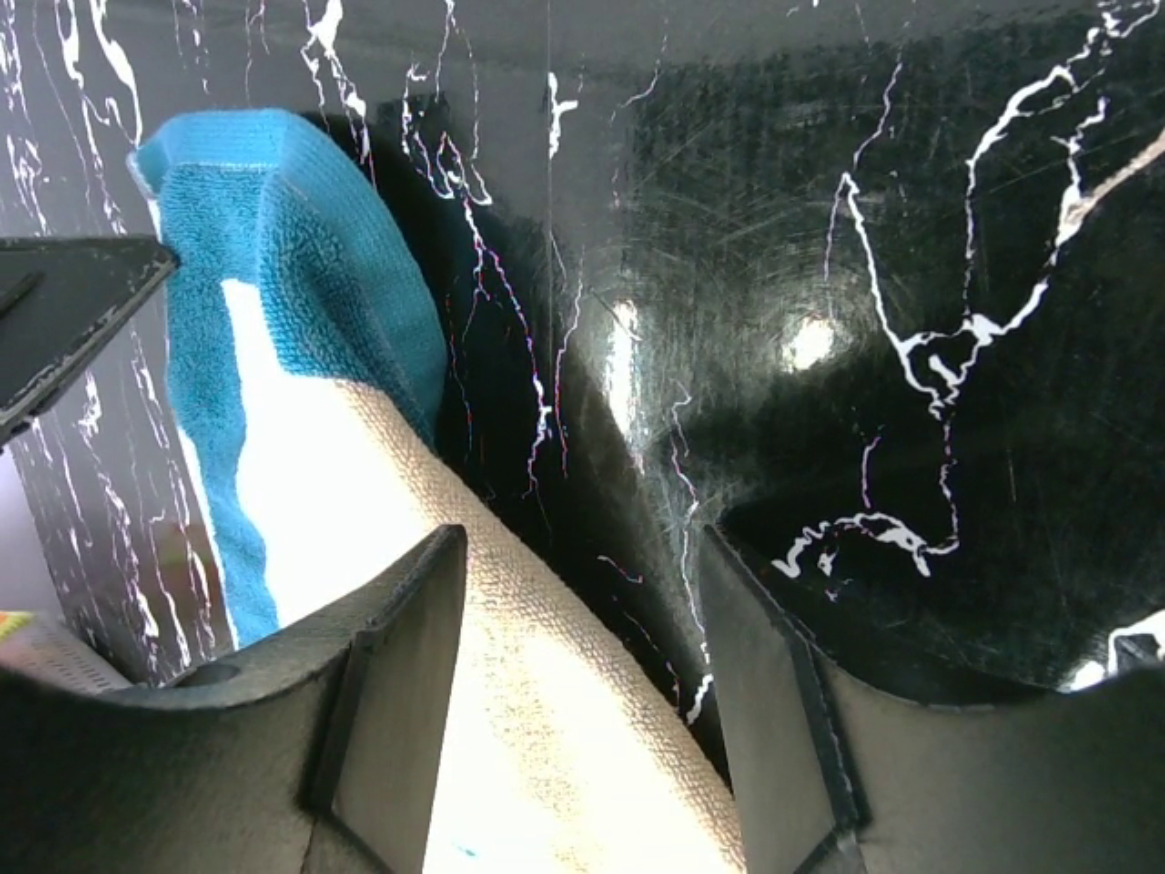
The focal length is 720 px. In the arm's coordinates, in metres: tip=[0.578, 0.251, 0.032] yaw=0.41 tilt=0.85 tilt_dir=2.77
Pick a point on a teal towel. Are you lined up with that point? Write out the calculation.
Teal towel: pixel (297, 201)
Spot straight below the gripper: (635, 509)
Error right in the picture ≈ -0.076 m
Error up in the picture ≈ 0.068 m
Picture right, in the arm's axes = (cos(yaw), sin(yaw)) = (cos(0.41), sin(0.41)) = (0.917, 0.399)
Picture up, in the arm's axes = (-sin(yaw), cos(yaw)) = (-0.399, 0.917)
Move = error right · picture right + error up · picture up = -0.076 · (0.917, 0.399) + 0.068 · (-0.399, 0.917) = (-0.097, 0.032) m
Target = tip + move = (0.578, 0.251) + (-0.097, 0.032) = (0.481, 0.283) m
Distance to move = √((-0.097)² + 0.032²) = 0.102 m
Lined up (within 0.02 m)? 0.102 ≥ 0.02, so no
